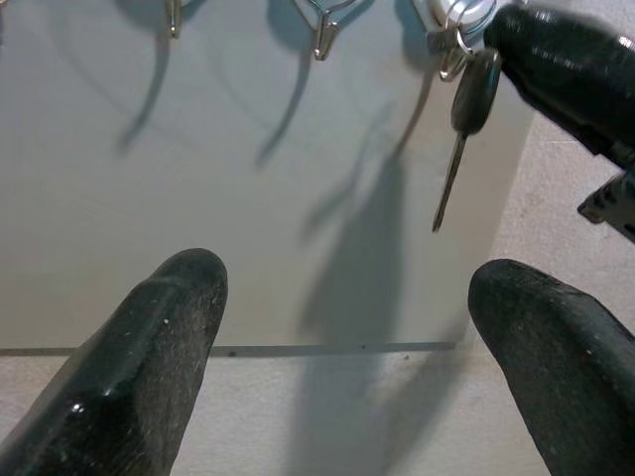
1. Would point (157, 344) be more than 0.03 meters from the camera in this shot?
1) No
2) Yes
2)
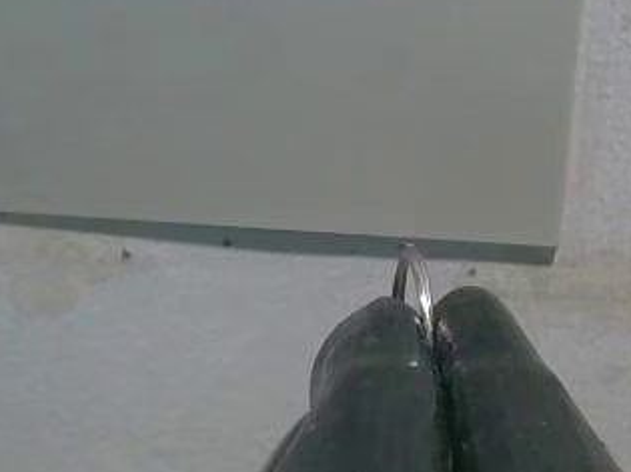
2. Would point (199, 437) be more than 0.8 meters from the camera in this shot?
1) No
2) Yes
1)
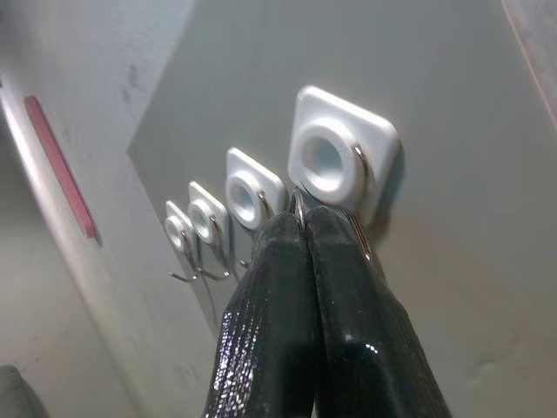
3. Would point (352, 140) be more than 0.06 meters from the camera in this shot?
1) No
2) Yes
2)
